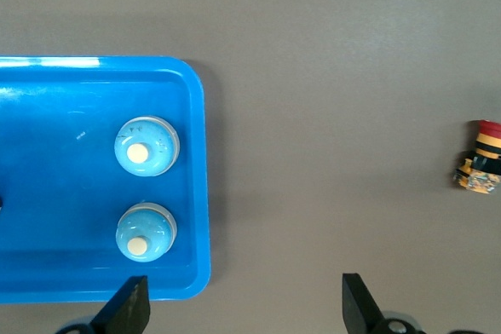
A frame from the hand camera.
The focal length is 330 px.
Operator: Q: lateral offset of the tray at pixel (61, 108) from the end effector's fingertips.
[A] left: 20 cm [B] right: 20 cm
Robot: A
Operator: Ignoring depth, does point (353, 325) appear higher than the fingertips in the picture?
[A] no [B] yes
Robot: A
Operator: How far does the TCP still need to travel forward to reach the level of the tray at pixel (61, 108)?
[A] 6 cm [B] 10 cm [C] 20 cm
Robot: C
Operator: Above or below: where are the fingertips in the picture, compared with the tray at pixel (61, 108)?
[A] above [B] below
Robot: B
